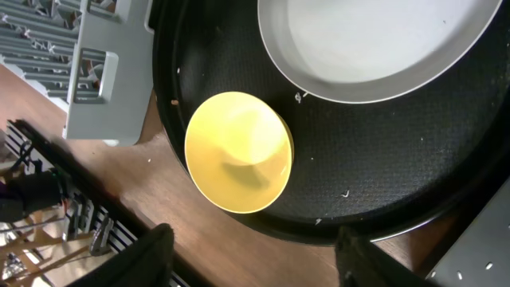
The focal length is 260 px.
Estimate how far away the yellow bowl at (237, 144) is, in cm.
28.4
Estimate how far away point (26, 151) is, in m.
0.480
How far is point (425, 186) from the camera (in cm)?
22.8
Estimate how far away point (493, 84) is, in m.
0.199
